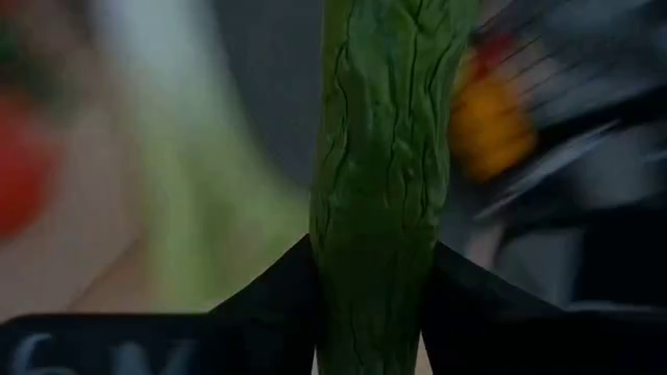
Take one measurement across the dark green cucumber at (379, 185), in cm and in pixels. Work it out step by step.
Real size ≈ 3.0 cm
Endpoints: (313, 181), (446, 190)
Size in the image = √((446 - 313)² + (190 - 181)²) = 133 px
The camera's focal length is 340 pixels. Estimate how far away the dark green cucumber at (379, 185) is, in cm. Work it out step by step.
Distance from the camera = focal length · real size / size in the image = 340 · 3.0 / 133 = 7.7 cm
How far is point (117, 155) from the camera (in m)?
0.231
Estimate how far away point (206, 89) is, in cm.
25.1
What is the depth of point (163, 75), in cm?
22.8
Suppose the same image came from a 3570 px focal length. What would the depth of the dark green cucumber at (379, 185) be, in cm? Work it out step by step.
Distance from the camera = focal length · real size / size in the image = 3570 · 3.0 / 133 = 80.5 cm
